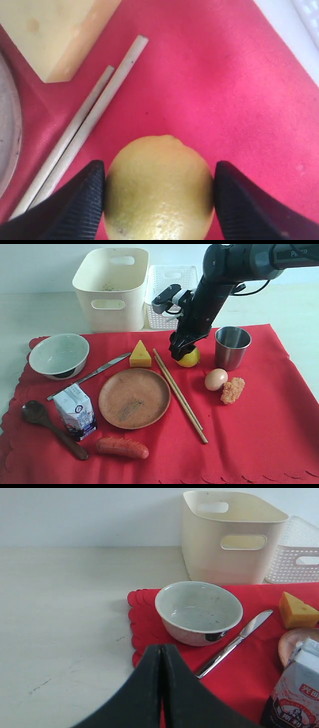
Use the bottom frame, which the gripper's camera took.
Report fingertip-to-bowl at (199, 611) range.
Looks like 293 millimetres.
